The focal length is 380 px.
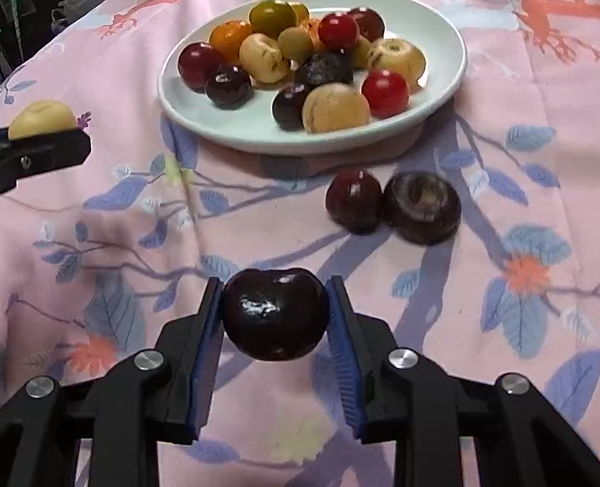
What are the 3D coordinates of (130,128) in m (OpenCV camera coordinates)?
(-0.149, -0.099, 0.299)

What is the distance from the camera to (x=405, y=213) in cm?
19.1

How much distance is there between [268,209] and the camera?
0.229 metres

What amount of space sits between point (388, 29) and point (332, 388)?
1.042 ft

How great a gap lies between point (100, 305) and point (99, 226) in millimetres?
66

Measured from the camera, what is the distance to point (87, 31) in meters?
0.484

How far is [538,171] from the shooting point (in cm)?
21.1

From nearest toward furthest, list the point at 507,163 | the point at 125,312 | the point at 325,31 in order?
the point at 125,312, the point at 507,163, the point at 325,31

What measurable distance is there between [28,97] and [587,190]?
23.73 inches

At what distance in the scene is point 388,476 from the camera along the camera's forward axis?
0.439 feet

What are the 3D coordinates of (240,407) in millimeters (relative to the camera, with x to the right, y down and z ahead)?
(-26, 76, 162)

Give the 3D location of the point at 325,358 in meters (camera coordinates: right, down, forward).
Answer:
(0.012, 0.055, 0.174)

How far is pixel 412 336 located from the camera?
0.174m

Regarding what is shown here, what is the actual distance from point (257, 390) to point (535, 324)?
0.453 ft

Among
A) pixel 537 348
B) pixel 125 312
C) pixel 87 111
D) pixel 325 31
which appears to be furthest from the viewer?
pixel 87 111

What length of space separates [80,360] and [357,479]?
14.7 centimetres

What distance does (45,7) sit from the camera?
1.185 m

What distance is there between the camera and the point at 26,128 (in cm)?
14.0

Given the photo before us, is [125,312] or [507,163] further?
[507,163]

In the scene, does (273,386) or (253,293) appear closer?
(253,293)

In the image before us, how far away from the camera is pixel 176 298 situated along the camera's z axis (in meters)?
0.198

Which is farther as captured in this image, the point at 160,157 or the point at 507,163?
the point at 160,157

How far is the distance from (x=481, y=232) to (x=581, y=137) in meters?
0.122
